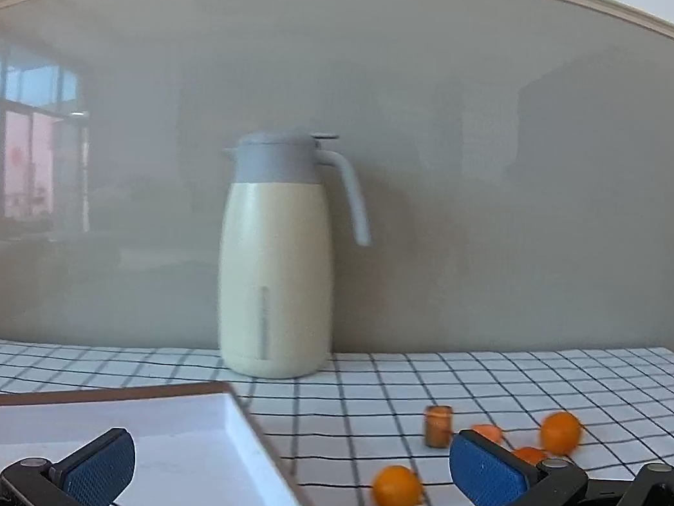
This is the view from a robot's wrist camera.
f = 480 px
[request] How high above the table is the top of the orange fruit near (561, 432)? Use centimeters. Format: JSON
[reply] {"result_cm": 3.3}
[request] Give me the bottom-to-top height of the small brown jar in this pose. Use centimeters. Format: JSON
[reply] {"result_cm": 3.1}
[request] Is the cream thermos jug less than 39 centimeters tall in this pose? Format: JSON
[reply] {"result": true}
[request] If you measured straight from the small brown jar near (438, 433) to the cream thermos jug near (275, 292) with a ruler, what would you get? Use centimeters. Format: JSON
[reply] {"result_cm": 22.9}
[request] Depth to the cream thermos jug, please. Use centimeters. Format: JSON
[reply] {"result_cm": 51.3}
